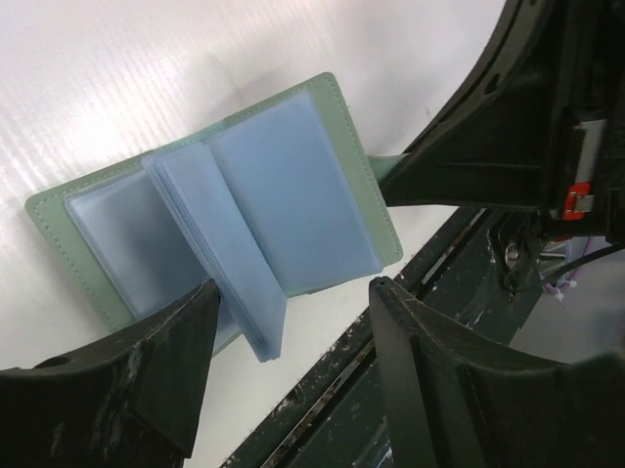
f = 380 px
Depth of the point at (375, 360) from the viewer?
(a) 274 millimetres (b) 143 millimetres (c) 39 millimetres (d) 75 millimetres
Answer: (a) 274 millimetres
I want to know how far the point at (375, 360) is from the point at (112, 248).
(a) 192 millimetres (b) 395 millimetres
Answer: (a) 192 millimetres
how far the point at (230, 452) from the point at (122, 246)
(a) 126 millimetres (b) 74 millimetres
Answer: (a) 126 millimetres
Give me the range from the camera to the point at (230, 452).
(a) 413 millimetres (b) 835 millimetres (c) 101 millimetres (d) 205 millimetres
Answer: (d) 205 millimetres
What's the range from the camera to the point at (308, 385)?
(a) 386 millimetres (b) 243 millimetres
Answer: (b) 243 millimetres
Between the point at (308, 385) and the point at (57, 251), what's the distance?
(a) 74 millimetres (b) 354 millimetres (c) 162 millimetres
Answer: (c) 162 millimetres
